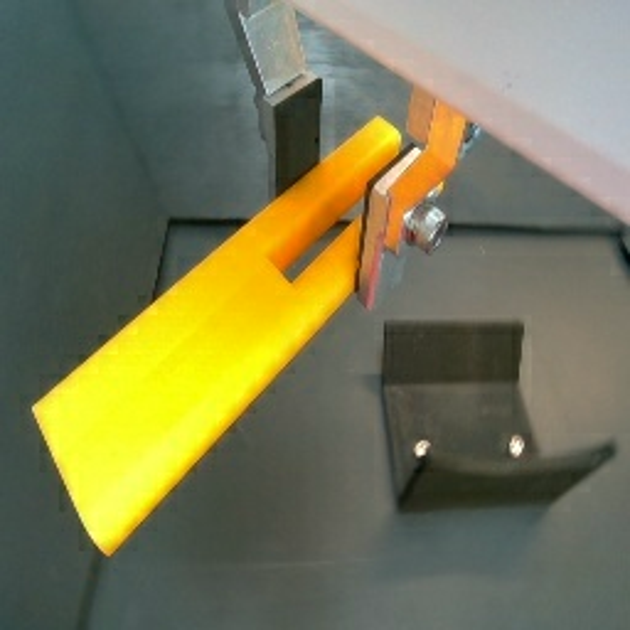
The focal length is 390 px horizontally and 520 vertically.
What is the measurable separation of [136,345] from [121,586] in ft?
0.64

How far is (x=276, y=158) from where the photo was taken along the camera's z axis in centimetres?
14.8

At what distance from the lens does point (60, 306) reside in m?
0.28

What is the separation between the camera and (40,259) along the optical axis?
0.914ft

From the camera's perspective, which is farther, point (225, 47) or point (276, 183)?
point (225, 47)

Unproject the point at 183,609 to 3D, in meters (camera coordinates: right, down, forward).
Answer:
(-0.081, 0.142, 0.247)

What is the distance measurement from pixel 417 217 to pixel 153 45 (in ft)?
1.21

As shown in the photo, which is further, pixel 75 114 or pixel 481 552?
pixel 75 114

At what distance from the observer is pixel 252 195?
40.2 centimetres

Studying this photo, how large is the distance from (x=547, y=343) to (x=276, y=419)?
26.1cm

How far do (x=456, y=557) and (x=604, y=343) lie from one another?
0.754ft

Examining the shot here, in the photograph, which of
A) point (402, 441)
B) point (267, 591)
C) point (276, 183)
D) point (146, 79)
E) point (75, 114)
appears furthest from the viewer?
point (146, 79)

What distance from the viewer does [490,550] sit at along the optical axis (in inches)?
10.81

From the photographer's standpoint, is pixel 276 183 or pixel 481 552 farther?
pixel 481 552

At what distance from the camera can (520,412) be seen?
12.57 inches

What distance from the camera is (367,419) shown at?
31.7 cm

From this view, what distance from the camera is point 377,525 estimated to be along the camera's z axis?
278 millimetres

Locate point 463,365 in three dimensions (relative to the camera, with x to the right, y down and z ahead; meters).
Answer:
(0.132, 0.030, 0.326)

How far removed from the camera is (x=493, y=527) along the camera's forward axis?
0.28m

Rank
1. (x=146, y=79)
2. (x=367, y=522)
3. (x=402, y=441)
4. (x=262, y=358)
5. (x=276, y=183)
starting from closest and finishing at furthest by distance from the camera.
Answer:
(x=262, y=358)
(x=276, y=183)
(x=367, y=522)
(x=402, y=441)
(x=146, y=79)

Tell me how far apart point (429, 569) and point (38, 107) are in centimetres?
40.4

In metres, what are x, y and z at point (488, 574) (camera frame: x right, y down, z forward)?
(0.126, 0.135, 0.267)

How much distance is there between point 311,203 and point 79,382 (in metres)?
0.09
